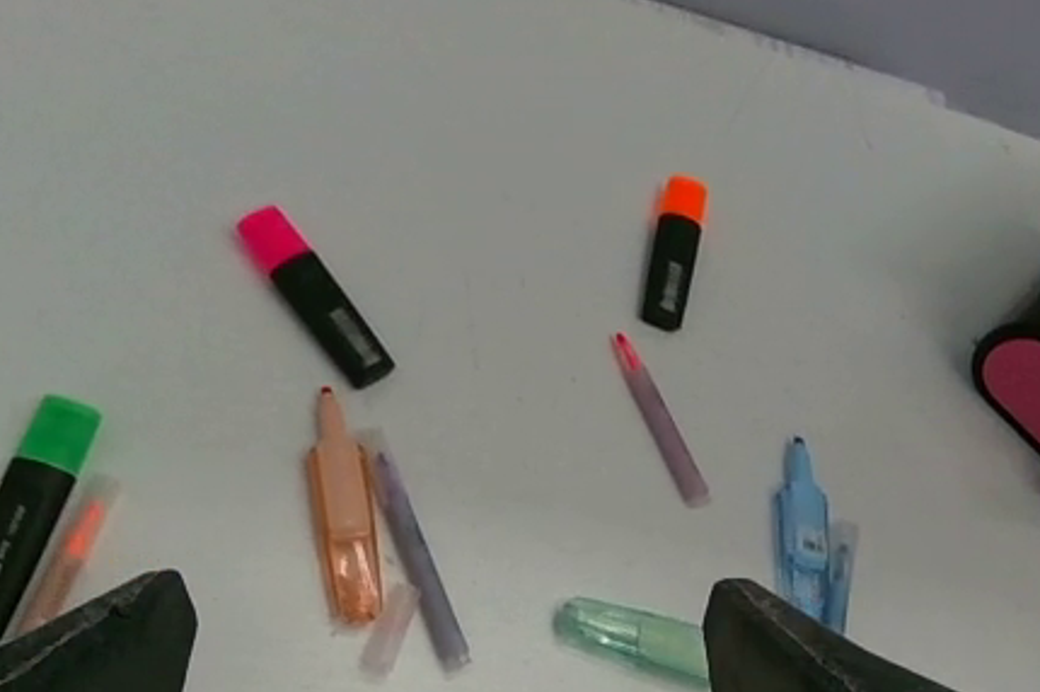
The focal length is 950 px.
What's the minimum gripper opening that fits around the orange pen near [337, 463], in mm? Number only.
27
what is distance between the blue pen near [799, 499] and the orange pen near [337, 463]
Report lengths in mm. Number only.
244
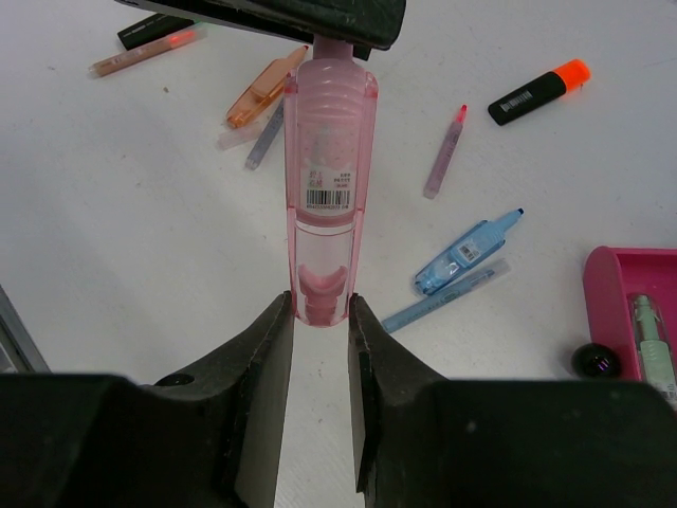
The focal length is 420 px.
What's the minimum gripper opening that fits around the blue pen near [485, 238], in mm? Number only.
24
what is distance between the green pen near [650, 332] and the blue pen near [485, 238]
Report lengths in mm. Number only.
136
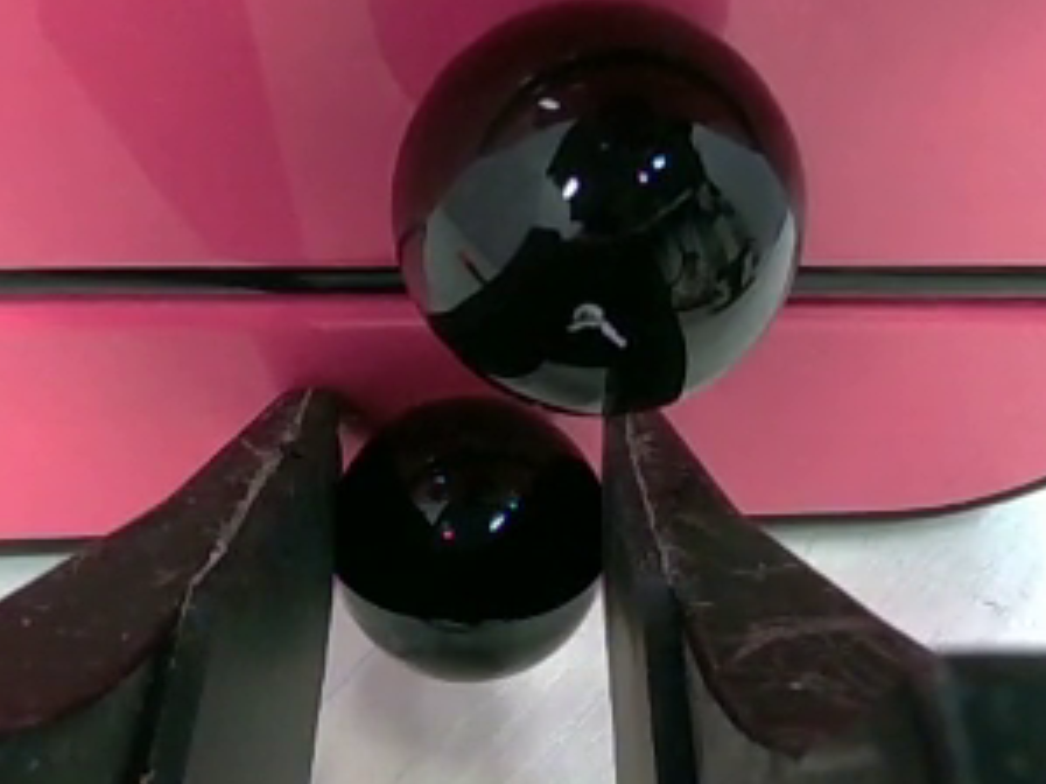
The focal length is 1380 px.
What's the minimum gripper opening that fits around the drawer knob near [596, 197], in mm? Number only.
28
